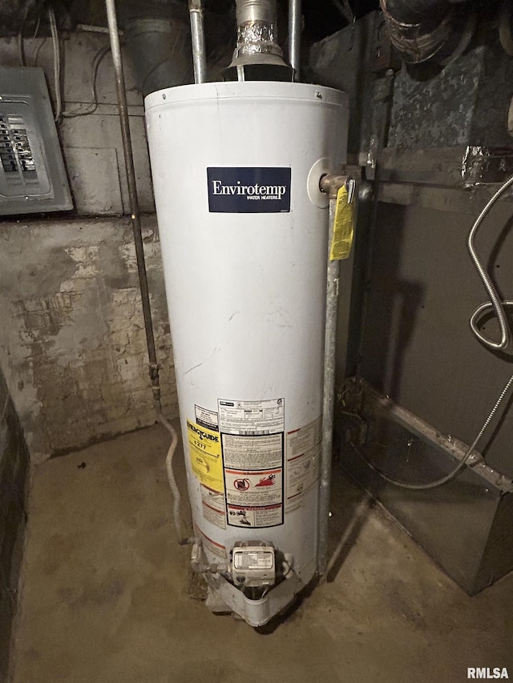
How much distance separates the camera from the white water heater?
Answer: 1.23 meters
I need to know which of the flexible metal hose near (171, 473) and the water heater top cap is farther from the camera.
Answer: The flexible metal hose
What depth does the camera see the yellow hang tag at?
Answer: 1.20 meters
